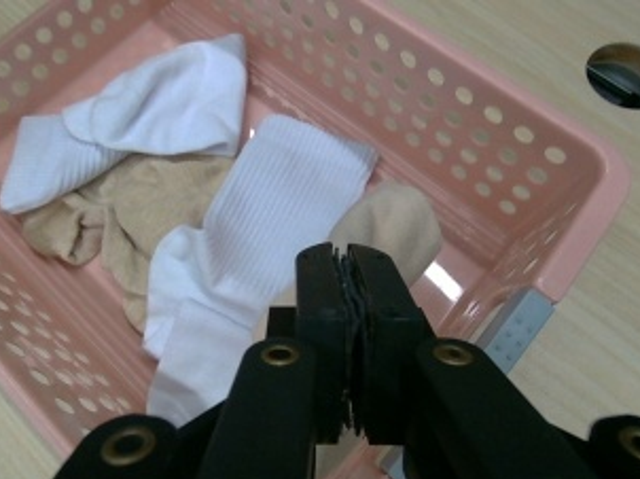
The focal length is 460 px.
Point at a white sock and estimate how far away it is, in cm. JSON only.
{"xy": [299, 174], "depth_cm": 25.0}
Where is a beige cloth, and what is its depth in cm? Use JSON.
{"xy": [111, 219], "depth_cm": 23.7}
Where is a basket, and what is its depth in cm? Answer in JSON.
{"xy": [520, 176], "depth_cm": 20.9}
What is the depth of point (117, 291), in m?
0.244
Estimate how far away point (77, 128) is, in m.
0.255
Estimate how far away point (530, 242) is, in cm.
19.7
